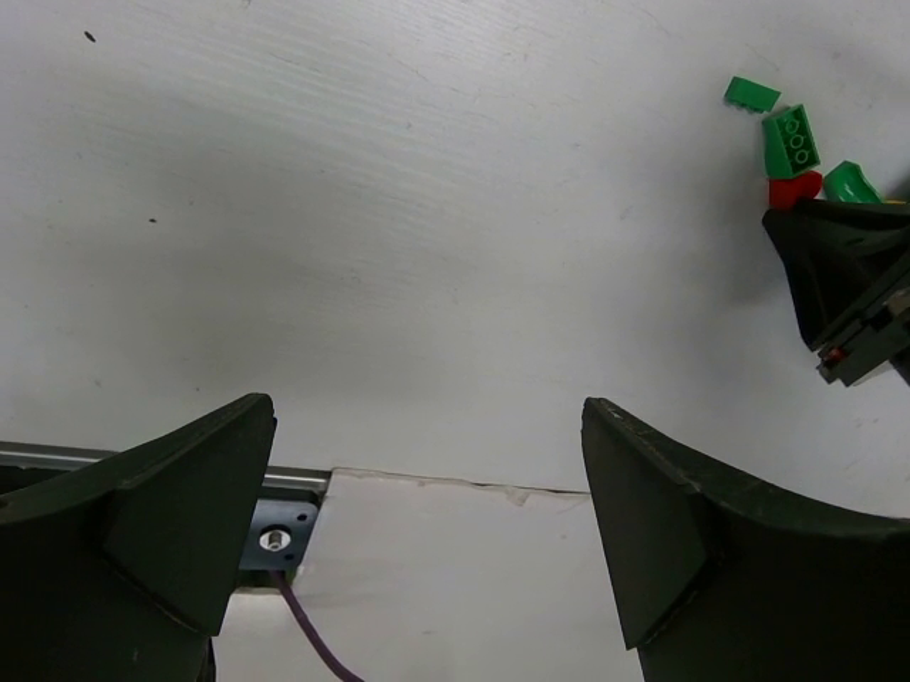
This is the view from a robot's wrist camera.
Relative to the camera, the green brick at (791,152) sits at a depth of 27.7 cm.
